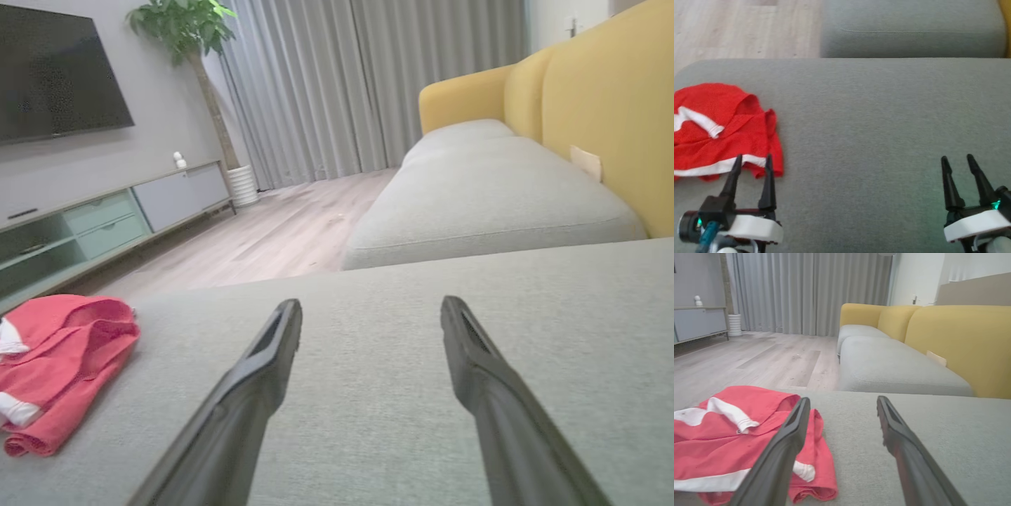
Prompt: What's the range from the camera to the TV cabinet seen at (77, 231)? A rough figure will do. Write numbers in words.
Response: Two hundred centimetres

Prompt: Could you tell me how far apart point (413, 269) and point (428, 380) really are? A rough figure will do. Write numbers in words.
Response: Twenty-one centimetres

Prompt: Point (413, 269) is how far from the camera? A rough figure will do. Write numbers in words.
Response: Forty-three centimetres

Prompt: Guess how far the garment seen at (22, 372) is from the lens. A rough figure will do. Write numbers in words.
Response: Thirty-five centimetres

